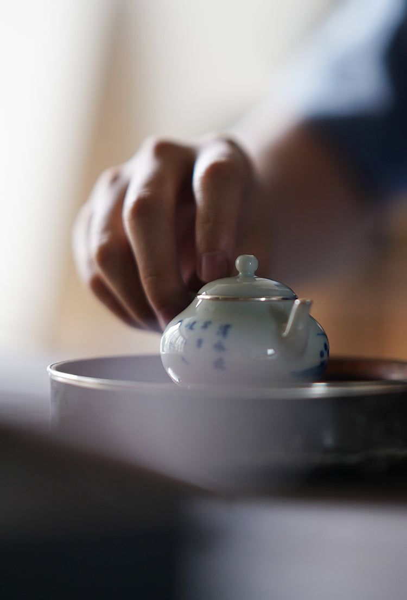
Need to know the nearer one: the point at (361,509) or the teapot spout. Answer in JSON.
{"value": "point at (361,509)"}
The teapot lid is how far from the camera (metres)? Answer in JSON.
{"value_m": 0.394}
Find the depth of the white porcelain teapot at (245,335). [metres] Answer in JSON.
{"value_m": 0.374}
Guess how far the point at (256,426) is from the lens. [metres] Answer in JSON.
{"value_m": 0.327}
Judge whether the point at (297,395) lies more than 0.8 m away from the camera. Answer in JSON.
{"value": false}
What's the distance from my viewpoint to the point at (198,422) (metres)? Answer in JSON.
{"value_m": 0.328}
